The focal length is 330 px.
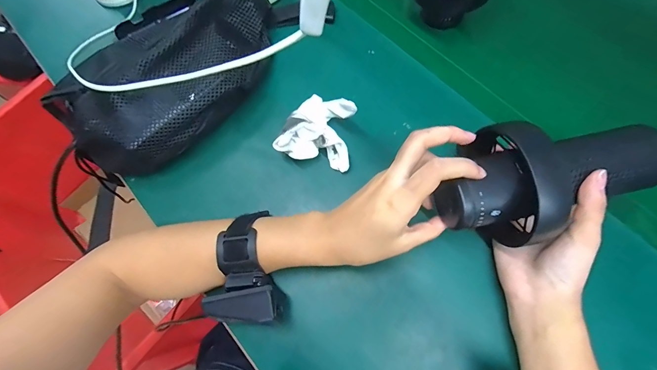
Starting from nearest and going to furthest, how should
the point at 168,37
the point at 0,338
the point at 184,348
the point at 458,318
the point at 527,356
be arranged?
the point at 0,338
the point at 527,356
the point at 458,318
the point at 168,37
the point at 184,348

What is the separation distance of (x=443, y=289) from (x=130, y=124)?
34.6 cm

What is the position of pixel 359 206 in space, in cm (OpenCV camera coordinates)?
(2.6, 1.7, 26.4)

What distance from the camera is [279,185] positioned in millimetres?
360

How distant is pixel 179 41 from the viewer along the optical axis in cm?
34.3

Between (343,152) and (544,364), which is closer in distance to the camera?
(544,364)

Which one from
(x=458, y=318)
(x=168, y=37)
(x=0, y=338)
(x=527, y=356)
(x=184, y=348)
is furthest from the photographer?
(x=184, y=348)

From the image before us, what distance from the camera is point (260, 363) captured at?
0.296m

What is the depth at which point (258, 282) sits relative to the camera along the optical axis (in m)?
0.289

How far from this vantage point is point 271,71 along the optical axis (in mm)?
401

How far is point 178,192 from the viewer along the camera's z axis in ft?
1.232

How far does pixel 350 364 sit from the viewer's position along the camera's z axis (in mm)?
299

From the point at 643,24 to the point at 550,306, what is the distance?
0.604m

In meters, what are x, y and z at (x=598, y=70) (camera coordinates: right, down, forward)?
(0.311, -0.132, 0.368)

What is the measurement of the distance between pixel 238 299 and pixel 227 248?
4.6 centimetres

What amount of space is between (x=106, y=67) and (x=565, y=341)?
48.0cm

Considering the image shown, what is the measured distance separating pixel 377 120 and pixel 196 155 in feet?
0.696

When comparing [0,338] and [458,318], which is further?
[458,318]

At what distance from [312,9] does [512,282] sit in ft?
0.854

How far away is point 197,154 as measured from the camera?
0.374 metres

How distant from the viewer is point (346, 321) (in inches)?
12.18

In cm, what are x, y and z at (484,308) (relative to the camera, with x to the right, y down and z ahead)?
(14.0, 11.0, 28.7)
